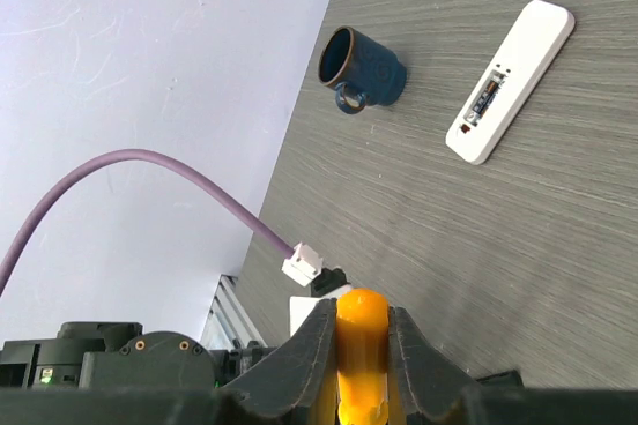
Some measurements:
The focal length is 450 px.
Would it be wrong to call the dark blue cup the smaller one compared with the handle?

Yes.

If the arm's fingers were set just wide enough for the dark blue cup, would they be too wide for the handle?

Yes.

